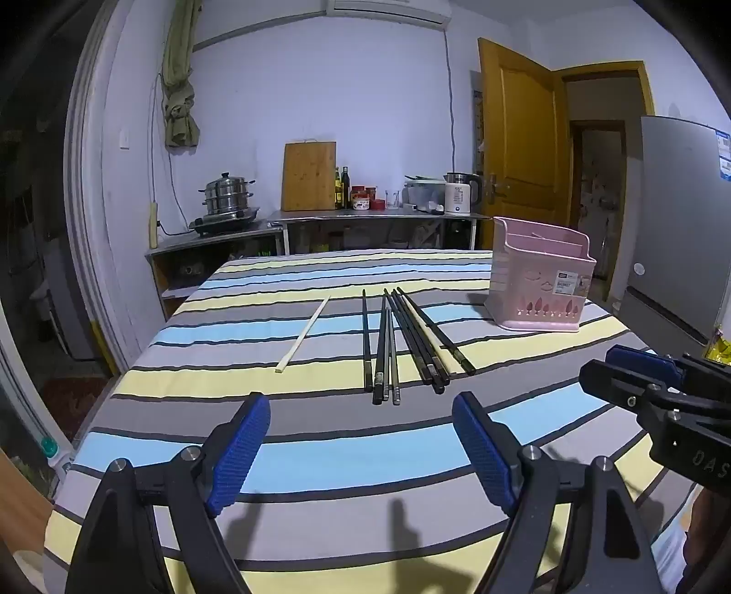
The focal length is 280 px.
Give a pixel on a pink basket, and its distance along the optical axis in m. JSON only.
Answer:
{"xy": [542, 293], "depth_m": 0.318}

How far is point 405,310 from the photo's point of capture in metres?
0.39

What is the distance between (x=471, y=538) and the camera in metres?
0.12

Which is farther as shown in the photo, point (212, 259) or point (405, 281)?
point (212, 259)

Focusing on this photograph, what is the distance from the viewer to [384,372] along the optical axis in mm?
270

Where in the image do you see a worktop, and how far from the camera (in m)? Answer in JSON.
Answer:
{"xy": [320, 439], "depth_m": 0.202}

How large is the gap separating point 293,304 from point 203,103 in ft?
5.78

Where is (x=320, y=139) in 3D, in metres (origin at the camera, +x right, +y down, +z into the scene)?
(-0.254, -1.099, 1.450)

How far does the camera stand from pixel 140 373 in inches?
9.94

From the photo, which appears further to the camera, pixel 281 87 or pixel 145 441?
pixel 281 87

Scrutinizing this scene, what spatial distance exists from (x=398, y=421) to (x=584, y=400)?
194mm

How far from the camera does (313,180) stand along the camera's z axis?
150.6cm

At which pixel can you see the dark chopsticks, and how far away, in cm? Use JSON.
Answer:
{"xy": [415, 349], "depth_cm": 30.4}

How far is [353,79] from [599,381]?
195.9 cm

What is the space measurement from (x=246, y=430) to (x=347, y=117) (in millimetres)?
1852

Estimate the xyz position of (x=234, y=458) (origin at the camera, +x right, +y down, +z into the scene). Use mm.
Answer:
(-40, 43, 74)

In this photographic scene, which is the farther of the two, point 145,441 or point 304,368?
point 304,368

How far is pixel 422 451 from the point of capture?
0.19 meters

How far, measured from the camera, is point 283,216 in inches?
52.21

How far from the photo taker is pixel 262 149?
1.41 meters
